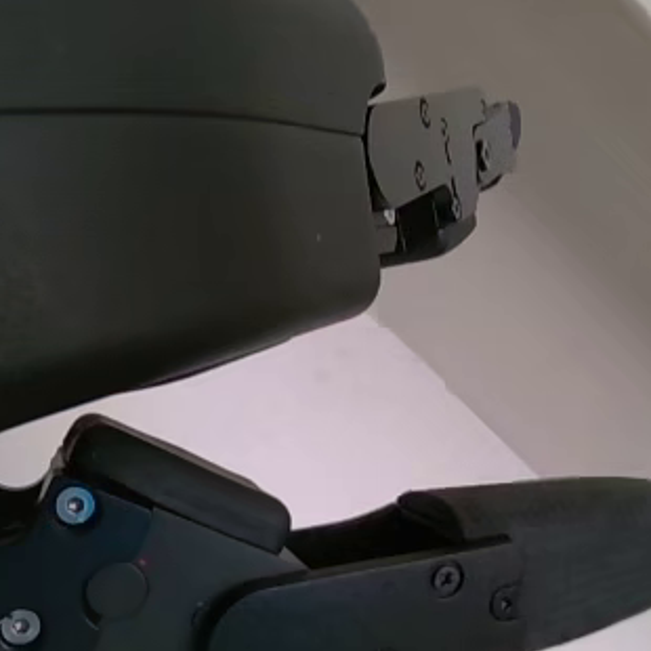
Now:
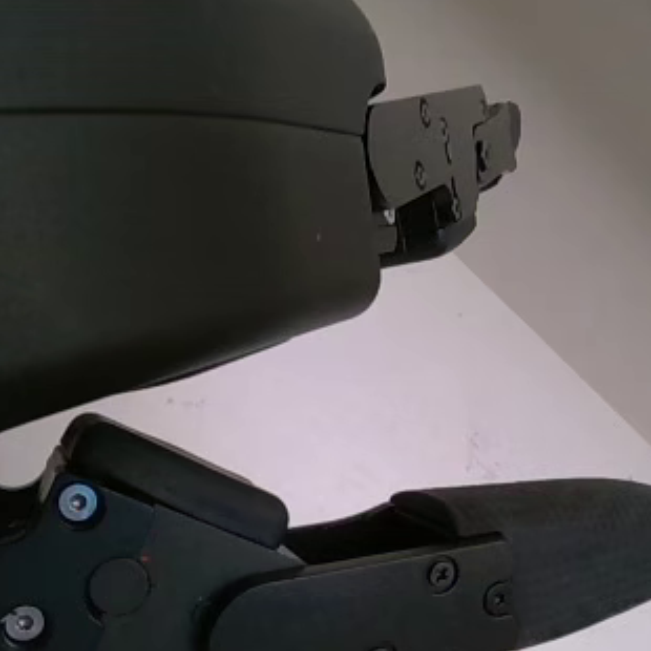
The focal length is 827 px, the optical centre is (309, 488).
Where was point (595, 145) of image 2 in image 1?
[571, 264]
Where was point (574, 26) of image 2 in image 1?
[550, 154]
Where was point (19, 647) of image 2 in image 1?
on the gripper
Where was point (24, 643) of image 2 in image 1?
on the gripper
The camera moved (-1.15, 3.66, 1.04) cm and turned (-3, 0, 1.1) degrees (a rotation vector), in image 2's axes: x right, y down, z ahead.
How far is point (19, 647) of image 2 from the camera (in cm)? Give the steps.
Match in image 1: it moves with the camera, so can't triangulate
Depth by eye ≈ 7.7 cm
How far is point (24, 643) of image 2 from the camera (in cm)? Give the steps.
Match in image 1: it moves with the camera, so can't triangulate
Depth by eye ≈ 7.7 cm
